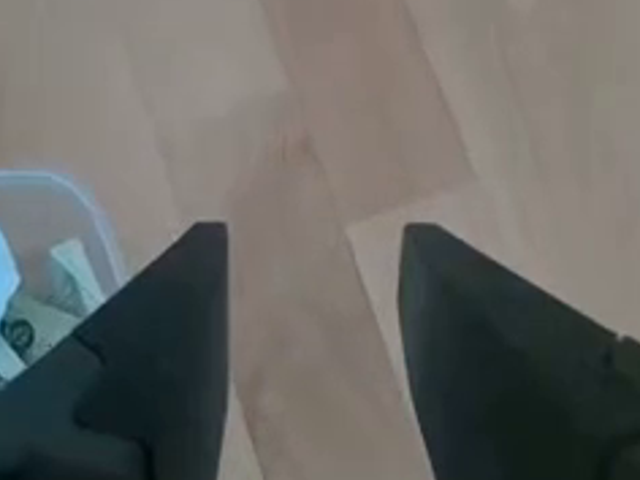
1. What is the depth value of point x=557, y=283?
281 mm.
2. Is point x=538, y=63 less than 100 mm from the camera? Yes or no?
No.
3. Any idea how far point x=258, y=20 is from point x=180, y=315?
223 mm.
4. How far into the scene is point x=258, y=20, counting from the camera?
286 mm.
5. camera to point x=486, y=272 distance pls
93 mm.
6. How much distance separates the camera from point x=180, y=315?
79 mm.
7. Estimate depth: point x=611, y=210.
288 mm.
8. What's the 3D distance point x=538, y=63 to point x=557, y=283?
73 mm.
